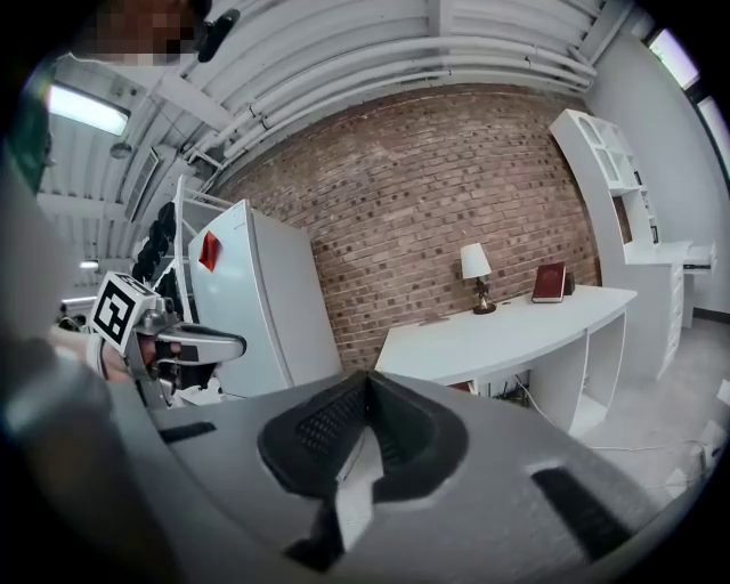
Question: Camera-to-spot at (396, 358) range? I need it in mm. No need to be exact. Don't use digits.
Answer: Six hundred fifty-two millimetres.

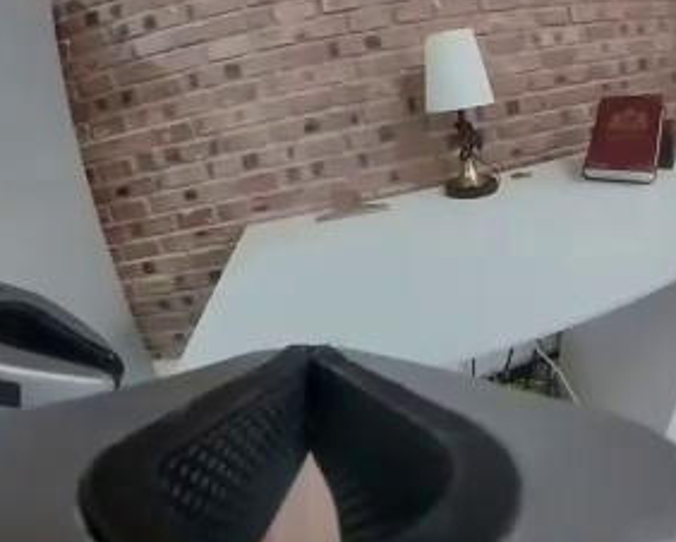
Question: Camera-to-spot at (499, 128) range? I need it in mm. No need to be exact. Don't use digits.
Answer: Eight hundred eighty-four millimetres.

